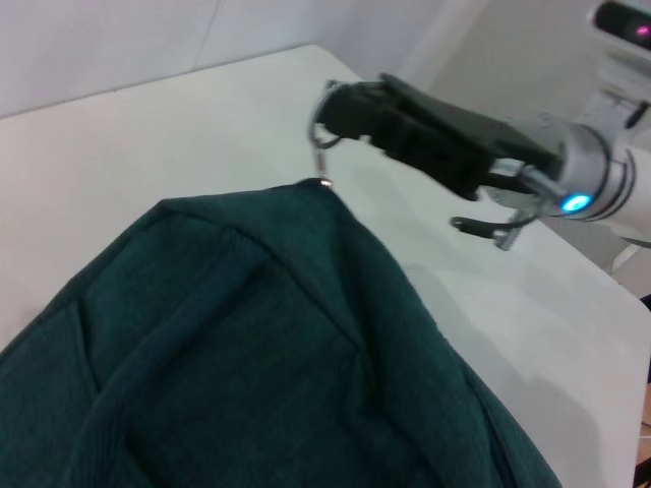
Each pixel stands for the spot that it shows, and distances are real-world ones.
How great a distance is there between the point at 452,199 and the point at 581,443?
1.000 ft

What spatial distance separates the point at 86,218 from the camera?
0.448 metres

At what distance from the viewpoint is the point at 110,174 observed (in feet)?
1.607

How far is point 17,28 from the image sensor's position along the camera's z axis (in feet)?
1.399

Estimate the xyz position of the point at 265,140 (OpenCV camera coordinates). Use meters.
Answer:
(-0.054, -0.107, 0.626)

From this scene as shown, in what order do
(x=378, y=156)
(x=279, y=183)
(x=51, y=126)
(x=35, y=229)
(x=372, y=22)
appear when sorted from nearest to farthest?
(x=35, y=229) → (x=51, y=126) → (x=279, y=183) → (x=378, y=156) → (x=372, y=22)

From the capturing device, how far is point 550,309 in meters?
0.666

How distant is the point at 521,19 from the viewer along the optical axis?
1320mm

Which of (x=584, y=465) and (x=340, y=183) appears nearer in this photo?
(x=584, y=465)

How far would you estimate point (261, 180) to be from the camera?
1.895 feet

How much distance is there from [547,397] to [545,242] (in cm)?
26.5

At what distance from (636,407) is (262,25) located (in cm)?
55.4

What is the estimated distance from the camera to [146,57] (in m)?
0.564

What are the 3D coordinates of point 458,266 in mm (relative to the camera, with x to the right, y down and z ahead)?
(143, 20, 637)

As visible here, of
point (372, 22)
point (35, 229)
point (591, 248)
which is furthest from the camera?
point (591, 248)

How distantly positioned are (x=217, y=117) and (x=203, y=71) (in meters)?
0.074

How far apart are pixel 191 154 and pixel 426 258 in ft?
0.816

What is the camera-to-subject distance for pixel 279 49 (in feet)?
2.498

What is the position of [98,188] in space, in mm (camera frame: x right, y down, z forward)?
(-167, -44, 473)

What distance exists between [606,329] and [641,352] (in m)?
0.047

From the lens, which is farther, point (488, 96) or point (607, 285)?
point (488, 96)

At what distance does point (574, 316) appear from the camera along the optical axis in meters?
0.678
